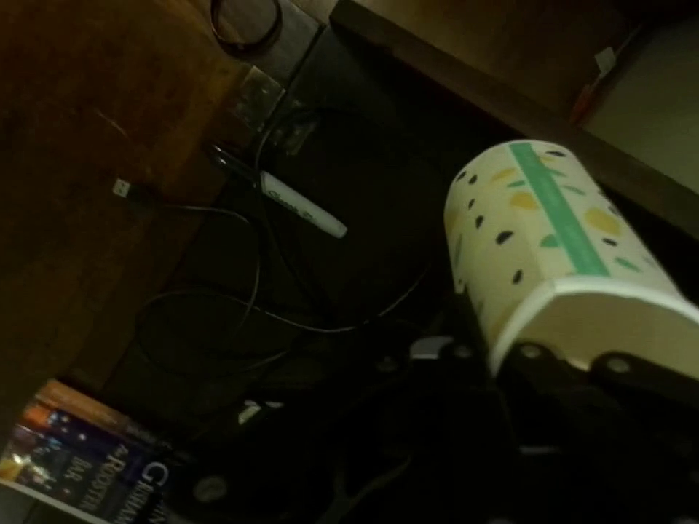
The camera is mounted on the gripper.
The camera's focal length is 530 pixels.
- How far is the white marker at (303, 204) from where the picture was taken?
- I'd say 0.460m.
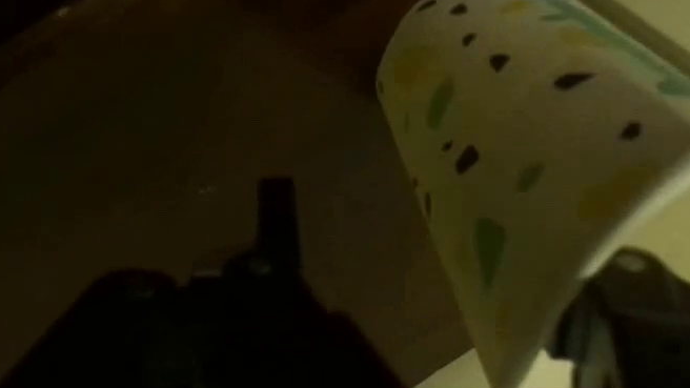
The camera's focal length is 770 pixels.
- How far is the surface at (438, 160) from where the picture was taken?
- I'd say 0.177m.
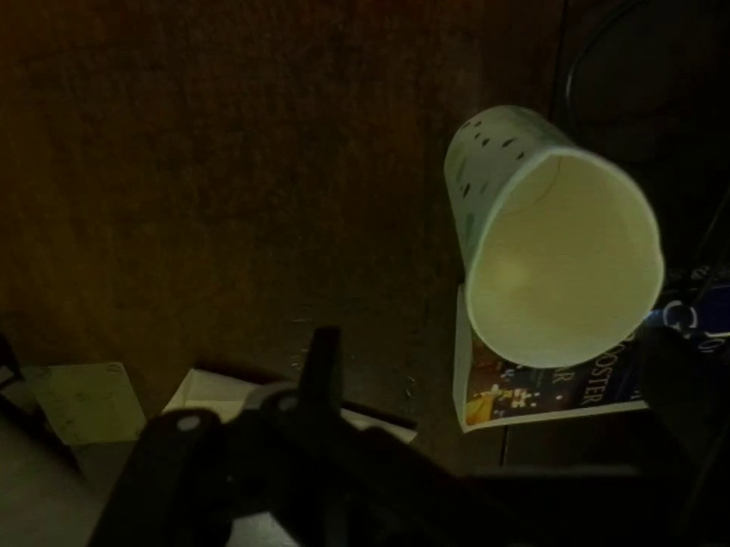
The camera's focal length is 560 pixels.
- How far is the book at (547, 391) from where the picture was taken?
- I'd say 0.355m.
